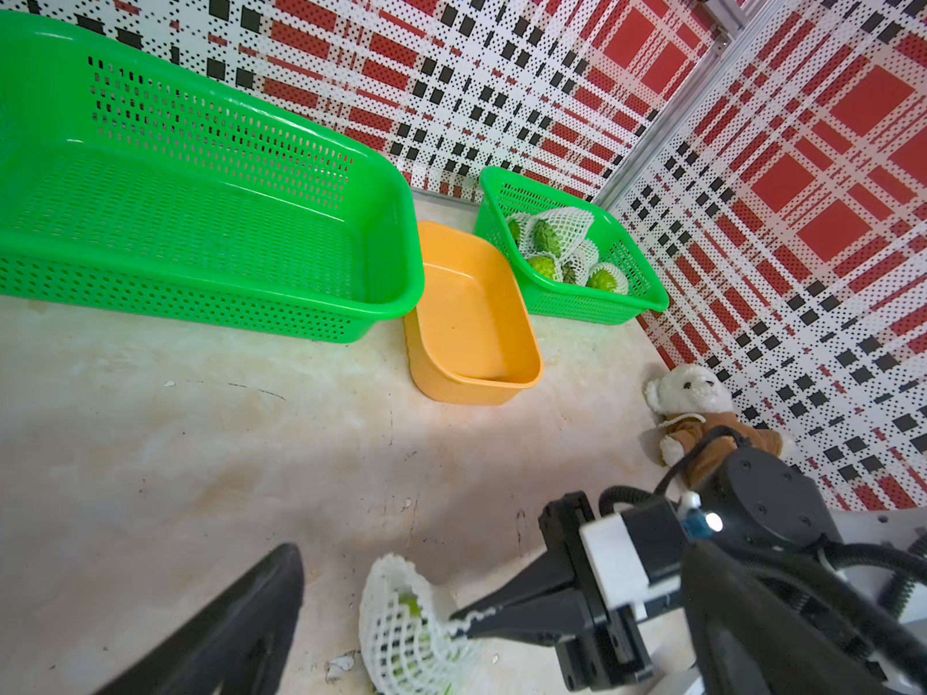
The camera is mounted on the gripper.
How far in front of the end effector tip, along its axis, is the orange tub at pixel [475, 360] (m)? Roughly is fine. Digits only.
0.39
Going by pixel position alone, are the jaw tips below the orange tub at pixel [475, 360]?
yes
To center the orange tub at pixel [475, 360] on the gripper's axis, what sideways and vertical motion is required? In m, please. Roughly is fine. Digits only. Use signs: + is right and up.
-0.02, -0.16
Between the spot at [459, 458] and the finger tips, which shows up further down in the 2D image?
the finger tips
